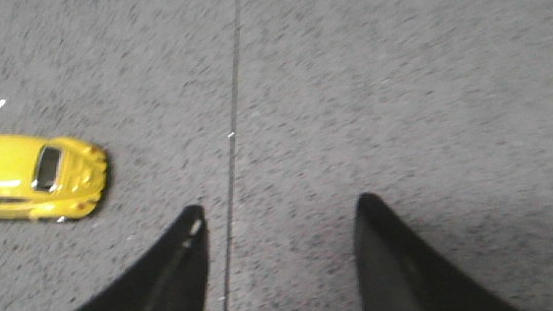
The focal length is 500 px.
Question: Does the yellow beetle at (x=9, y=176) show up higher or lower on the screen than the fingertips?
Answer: higher

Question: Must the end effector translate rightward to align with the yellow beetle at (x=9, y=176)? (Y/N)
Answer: N

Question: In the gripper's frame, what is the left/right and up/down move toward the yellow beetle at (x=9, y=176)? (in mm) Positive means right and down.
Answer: -144, 59

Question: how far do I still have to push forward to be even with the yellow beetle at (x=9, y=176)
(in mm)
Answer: 135

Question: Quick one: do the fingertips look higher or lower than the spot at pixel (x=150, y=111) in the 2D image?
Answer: lower

